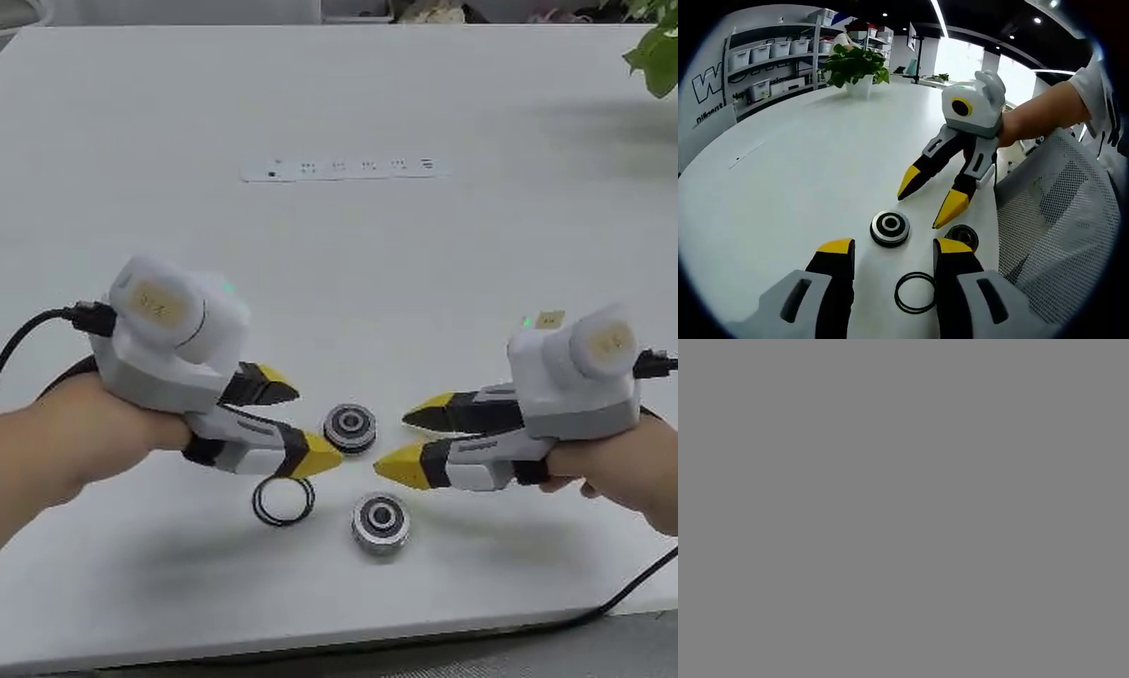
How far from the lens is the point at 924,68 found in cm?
432.1

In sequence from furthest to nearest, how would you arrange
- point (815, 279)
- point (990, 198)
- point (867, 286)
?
point (990, 198), point (867, 286), point (815, 279)

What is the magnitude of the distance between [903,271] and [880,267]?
24 millimetres

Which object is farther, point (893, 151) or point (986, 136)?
point (893, 151)

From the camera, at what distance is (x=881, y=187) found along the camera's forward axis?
22.1 centimetres

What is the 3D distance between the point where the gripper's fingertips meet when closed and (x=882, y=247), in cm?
4.8

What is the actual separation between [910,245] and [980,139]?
0.510 feet

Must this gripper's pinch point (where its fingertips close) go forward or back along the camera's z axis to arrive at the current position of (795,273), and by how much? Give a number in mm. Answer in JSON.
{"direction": "back", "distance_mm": 66}

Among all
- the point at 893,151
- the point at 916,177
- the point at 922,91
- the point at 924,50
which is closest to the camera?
the point at 916,177

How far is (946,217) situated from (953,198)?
22 millimetres

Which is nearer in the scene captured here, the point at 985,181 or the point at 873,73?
the point at 985,181

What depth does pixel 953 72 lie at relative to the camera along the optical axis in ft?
13.367

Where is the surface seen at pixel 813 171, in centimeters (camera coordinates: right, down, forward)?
(-15.0, 0.1, 22.8)

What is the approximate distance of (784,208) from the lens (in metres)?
0.162

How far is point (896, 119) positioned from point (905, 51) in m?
5.323

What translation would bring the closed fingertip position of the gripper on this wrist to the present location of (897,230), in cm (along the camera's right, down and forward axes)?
(-0.6, 0.4, 3.4)

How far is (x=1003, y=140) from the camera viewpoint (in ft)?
0.583

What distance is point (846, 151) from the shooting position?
28.7 cm

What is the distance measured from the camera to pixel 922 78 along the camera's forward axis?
328.0cm

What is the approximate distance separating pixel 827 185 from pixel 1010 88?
589.7 centimetres

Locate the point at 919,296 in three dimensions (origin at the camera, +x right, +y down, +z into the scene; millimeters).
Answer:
(19, 124, 108)

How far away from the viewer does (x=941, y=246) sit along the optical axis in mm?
91

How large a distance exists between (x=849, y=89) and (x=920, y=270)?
0.809 meters

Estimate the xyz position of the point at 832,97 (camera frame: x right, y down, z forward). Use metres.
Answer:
(-0.378, -0.416, 0.699)

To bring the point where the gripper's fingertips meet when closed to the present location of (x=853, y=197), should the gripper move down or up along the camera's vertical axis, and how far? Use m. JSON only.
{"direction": "up", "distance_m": 0.023}

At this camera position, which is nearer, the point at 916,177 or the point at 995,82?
the point at 995,82

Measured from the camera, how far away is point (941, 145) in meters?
0.198
